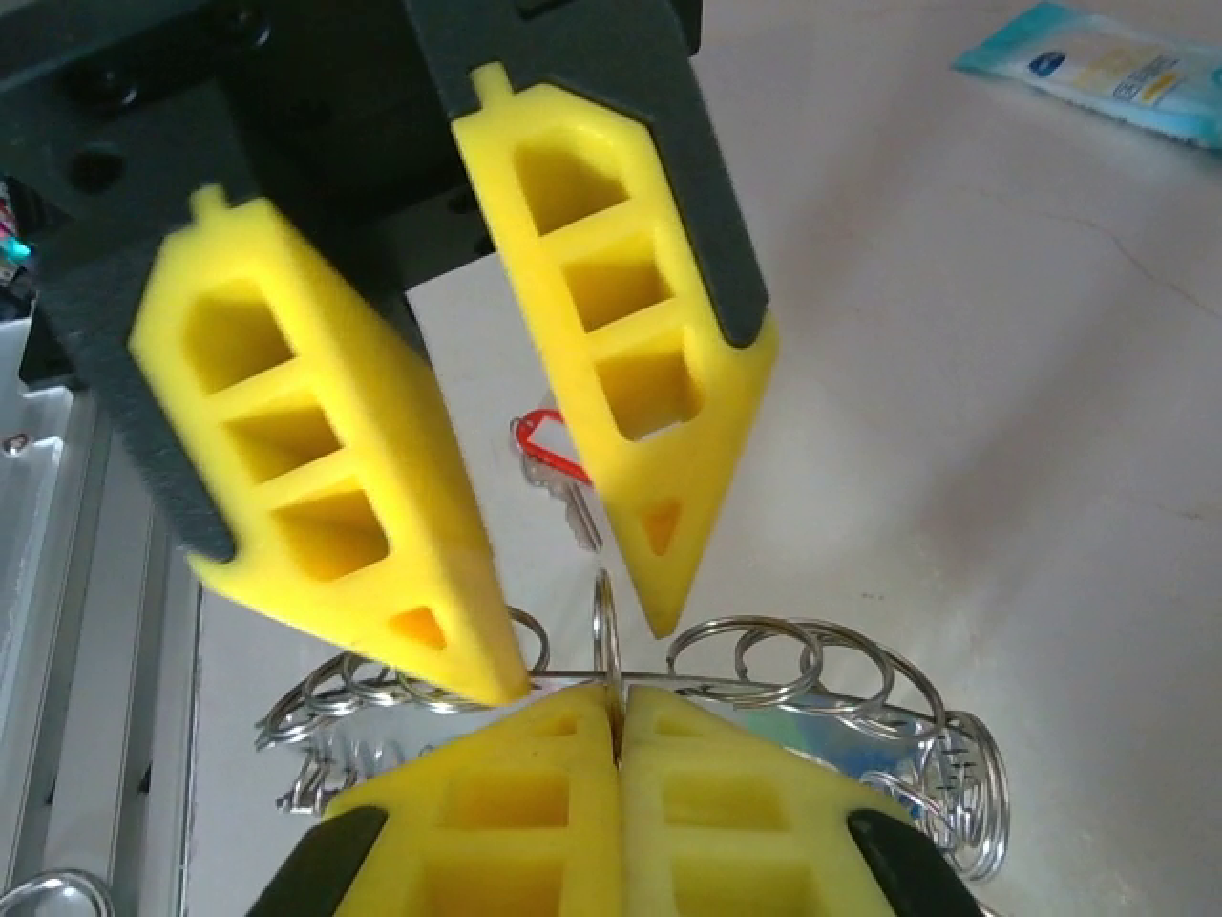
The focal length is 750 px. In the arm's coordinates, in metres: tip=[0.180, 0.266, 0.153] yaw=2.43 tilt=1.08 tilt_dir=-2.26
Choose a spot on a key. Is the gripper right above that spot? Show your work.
Key: at (537, 472)
Where the gripper would land: (634, 872)
Offset right in the picture ≈ -0.036 m
Offset up in the picture ≈ 0.135 m
Picture right, in the arm's axes = (cos(yaw), sin(yaw)) = (cos(2.43), sin(2.43)) = (-0.757, 0.653)
Picture up, in the arm's axes = (-sin(yaw), cos(yaw)) = (-0.653, -0.757)
Move = offset right · picture right + offset up · picture up = -0.036 · (-0.757, 0.653) + 0.135 · (-0.653, -0.757) = (-0.061, -0.126) m
Goal = tip + move = (0.180, 0.266) + (-0.061, -0.126) = (0.119, 0.140) m
Distance to move = √((-0.061)² + (-0.126)²) = 0.140 m
Lined up (within 0.02 m)? 0.140 ≥ 0.02, so no
